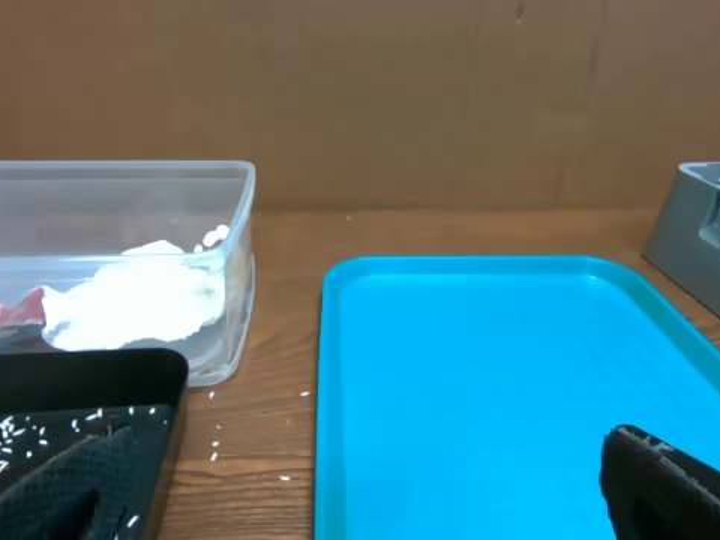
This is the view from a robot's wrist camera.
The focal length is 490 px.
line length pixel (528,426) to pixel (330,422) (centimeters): 13
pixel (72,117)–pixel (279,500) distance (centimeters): 49
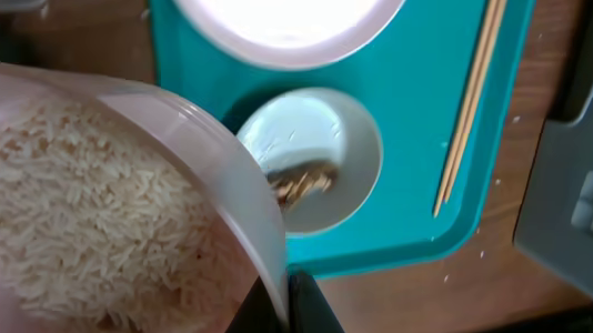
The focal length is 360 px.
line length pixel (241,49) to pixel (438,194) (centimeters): 25
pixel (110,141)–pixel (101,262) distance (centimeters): 4
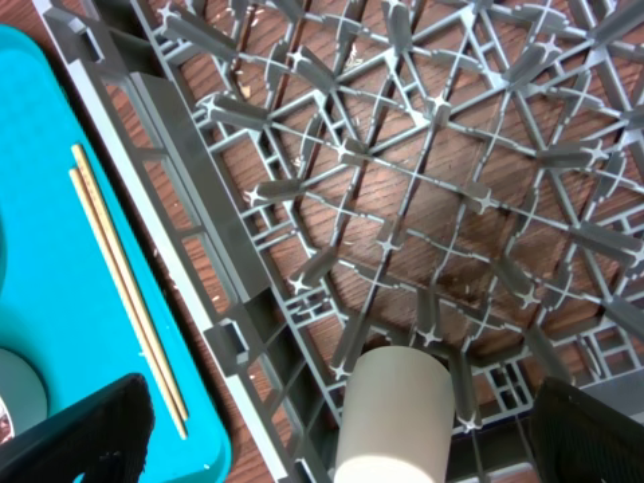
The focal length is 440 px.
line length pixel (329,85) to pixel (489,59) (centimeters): 10
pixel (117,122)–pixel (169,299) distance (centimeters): 17
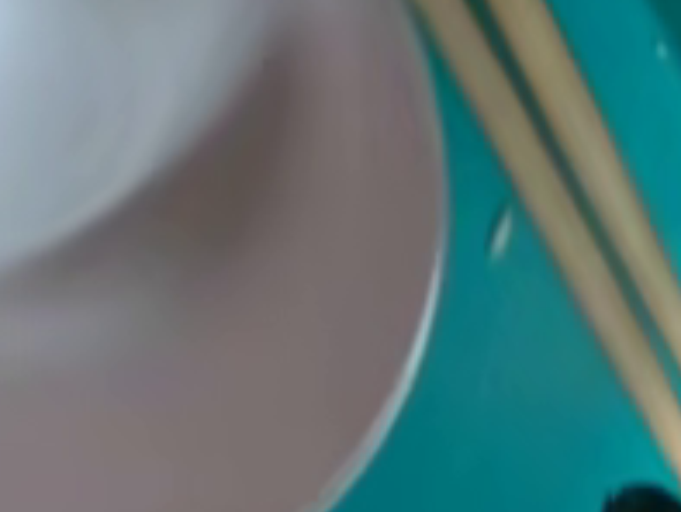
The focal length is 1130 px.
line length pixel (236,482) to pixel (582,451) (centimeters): 8
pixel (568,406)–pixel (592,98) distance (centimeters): 5
